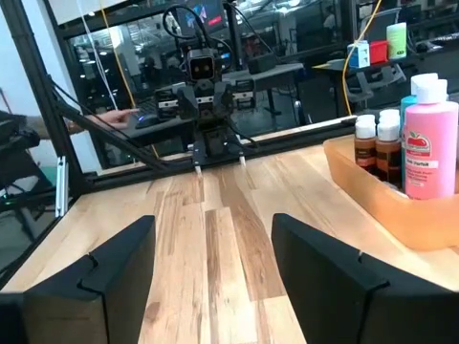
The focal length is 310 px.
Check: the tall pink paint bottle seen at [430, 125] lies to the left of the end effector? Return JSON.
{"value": false}
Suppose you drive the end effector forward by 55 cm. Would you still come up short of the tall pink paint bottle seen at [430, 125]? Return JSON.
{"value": false}
